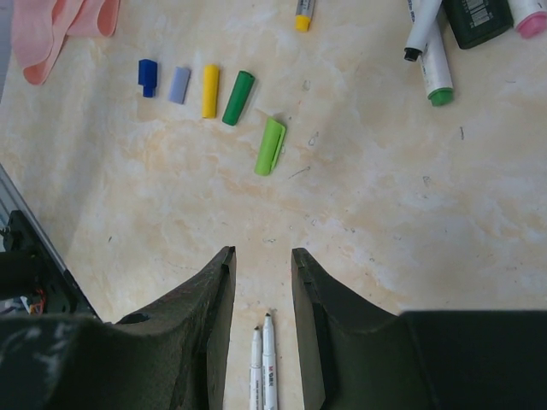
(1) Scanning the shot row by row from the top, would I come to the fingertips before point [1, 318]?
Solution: Yes.
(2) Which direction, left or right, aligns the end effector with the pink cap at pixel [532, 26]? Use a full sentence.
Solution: In this image, the pink cap at pixel [532, 26] sits on the gripper's right.
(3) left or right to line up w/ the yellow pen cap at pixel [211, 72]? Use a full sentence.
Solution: Horizontally, the yellow pen cap at pixel [211, 72] is offset from the gripper to the left.
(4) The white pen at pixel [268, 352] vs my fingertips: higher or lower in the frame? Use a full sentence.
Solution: In the frame, the white pen at pixel [268, 352] appears lower than the fingertips.
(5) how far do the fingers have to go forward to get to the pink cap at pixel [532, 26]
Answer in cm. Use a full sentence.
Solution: The remaining forward travel before the fingers are even with the pink cap at pixel [532, 26] is 8.9 centimeters.
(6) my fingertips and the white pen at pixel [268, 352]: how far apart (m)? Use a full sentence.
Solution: From the fingertips, the distance to the white pen at pixel [268, 352] comes to 0.137 meters.
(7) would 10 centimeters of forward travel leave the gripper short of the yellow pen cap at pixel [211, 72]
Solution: Yes.
